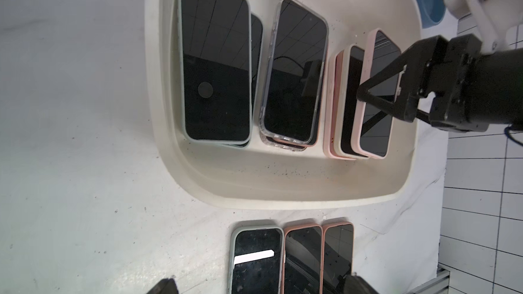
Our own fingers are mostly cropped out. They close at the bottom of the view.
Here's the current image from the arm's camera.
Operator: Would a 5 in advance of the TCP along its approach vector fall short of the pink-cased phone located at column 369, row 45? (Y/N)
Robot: Y.
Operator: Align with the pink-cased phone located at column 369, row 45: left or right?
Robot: right
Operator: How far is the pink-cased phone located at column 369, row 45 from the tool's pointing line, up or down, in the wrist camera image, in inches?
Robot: 4.4 up
